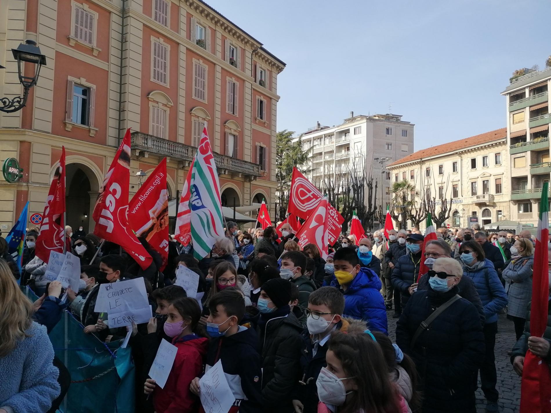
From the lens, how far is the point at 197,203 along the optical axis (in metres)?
6.79

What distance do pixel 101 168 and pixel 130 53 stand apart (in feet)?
19.5

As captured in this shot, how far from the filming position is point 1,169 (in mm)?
18016

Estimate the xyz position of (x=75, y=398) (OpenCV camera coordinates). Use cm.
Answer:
(-183, 176, 411)

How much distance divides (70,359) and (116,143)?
64.2 feet

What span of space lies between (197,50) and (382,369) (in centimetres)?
2693

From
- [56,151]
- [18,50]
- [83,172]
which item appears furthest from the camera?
[83,172]

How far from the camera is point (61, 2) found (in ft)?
63.9

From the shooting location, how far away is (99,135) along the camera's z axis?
70.0 feet

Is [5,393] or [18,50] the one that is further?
[18,50]

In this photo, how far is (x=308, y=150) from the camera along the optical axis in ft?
173

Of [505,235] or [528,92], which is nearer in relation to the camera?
[505,235]

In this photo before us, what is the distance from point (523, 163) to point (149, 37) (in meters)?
42.4

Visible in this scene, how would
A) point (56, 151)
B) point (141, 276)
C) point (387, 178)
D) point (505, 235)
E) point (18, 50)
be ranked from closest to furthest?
1. point (141, 276)
2. point (18, 50)
3. point (505, 235)
4. point (56, 151)
5. point (387, 178)

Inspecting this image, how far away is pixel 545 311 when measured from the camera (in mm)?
3238

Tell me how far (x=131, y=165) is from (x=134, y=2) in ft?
27.1

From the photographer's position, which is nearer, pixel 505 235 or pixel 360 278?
pixel 360 278

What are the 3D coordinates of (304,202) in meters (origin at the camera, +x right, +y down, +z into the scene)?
(0.68, -0.10, 10.50)

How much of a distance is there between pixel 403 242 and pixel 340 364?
863 cm

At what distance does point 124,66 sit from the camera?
73.3 ft

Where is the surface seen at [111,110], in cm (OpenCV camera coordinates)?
(-803, -471, 2191)

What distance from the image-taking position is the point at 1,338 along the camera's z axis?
6.63 feet

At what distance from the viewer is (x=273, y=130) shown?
34188 mm
